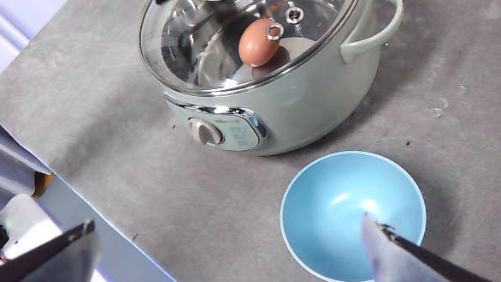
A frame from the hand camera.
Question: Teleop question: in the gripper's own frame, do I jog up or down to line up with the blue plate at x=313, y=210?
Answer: In the tool frame, the vertical direction toward the blue plate at x=313, y=210 is down.

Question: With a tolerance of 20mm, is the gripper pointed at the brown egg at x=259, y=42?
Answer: no

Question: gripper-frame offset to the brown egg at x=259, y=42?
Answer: In the end effector's own frame, reaching the brown egg at x=259, y=42 takes a move of 2.9cm right, 3.5cm up and 33.2cm forward.

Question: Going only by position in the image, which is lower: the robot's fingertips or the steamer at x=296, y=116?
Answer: The robot's fingertips are lower in the image.

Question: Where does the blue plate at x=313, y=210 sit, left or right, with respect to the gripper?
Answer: right

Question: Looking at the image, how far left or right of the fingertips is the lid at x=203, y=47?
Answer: 3.9cm left to line up with the lid at x=203, y=47.

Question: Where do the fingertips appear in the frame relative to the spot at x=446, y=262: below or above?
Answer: The fingertips appear above the spot at x=446, y=262 in the frame.

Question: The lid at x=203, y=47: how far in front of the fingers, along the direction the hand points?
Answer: I'd say 40.0cm.

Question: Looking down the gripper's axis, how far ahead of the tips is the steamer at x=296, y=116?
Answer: 24.2cm forward.

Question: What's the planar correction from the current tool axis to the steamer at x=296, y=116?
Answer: To line the gripper up with the steamer at x=296, y=116 in its own frame, it should move 6.0cm right and 2.5cm down.

